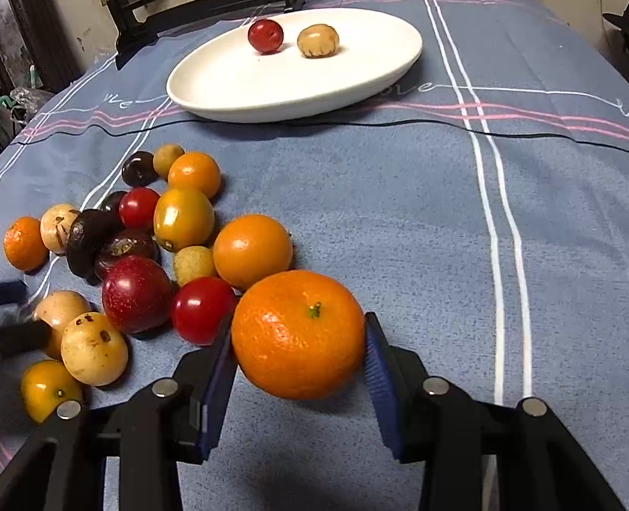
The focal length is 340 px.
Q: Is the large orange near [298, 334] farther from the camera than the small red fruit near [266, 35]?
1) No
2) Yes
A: 1
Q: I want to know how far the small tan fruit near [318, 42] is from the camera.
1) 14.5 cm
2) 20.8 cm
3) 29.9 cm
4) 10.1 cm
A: 3
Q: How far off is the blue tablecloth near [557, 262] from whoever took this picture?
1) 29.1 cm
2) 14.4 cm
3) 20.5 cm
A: 2
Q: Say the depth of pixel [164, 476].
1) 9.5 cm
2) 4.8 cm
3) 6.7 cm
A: 2
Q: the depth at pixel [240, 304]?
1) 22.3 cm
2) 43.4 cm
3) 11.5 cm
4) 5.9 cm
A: 3
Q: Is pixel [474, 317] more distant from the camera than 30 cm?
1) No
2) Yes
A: 1
